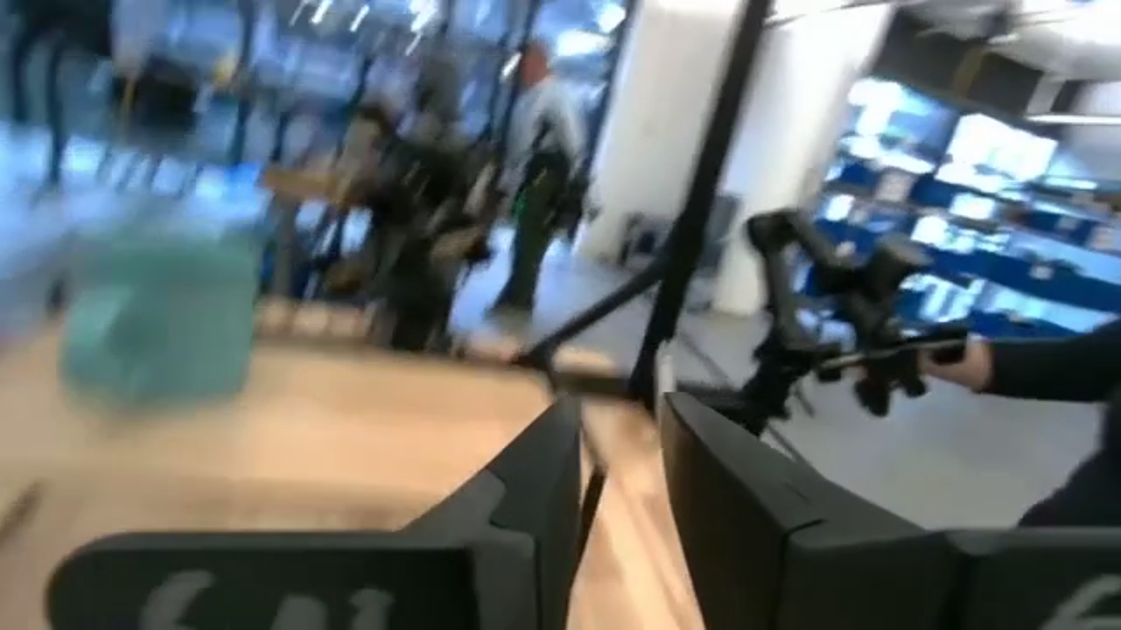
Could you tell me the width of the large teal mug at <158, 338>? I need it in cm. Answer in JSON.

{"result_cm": 11.0}

